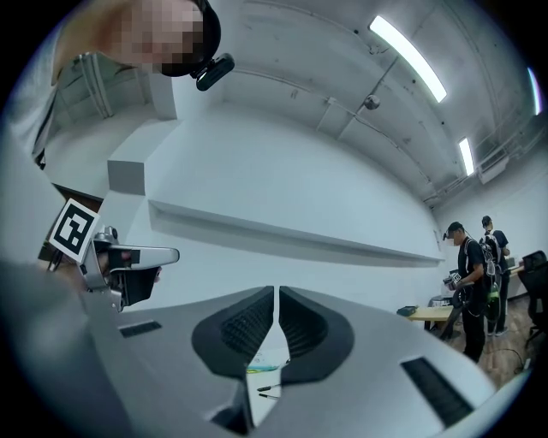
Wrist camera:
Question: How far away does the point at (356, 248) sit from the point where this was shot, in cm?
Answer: 107.1 centimeters

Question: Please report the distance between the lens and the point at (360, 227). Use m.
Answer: 1.007 meters

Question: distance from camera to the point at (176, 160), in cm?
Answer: 76.4 centimeters

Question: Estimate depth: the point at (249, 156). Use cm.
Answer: 96.3 centimeters

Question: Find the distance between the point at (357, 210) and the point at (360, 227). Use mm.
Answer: 178 millimeters

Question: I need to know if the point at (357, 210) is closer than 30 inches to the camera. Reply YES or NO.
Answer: NO

